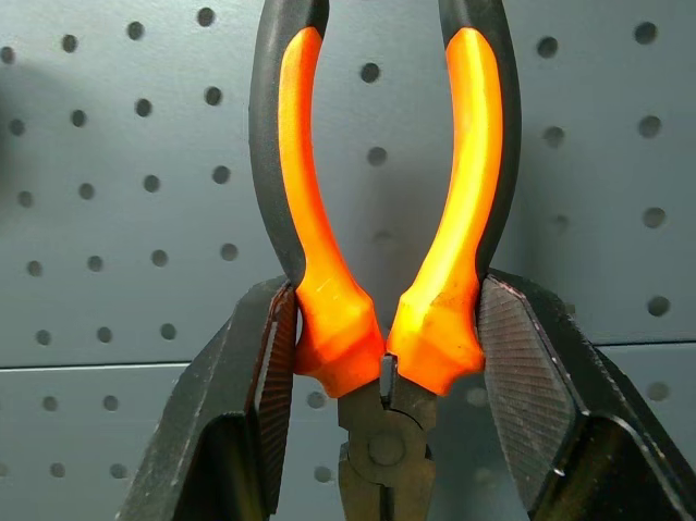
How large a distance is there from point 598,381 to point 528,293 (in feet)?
0.065

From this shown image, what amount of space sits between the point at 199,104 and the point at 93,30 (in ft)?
0.165

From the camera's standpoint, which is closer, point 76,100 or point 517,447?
point 517,447

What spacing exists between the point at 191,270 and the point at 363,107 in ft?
0.270

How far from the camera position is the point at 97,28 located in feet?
0.504

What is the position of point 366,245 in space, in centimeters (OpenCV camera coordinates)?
(0.6, -0.5, 14.3)

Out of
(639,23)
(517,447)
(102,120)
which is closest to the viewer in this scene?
(517,447)

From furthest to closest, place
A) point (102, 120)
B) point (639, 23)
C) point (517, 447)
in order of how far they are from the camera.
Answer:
point (102, 120), point (639, 23), point (517, 447)

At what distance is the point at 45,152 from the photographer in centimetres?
15.9

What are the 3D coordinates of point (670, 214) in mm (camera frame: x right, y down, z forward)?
(98, -14, 130)

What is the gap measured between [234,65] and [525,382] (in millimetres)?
134

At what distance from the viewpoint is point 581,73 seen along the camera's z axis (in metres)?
0.131

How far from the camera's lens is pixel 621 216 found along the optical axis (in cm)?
13.2

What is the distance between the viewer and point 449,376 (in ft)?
0.278

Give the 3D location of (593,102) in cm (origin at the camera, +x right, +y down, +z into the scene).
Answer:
(7.5, -4.8, 13.1)

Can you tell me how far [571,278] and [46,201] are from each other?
0.614 ft

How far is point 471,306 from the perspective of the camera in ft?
0.281

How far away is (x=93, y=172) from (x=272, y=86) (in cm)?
11.2

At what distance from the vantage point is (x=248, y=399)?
61 millimetres

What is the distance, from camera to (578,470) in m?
0.061

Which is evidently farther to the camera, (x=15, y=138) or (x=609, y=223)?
(x=15, y=138)

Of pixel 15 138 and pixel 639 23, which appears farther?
pixel 15 138

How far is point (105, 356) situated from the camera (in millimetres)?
160
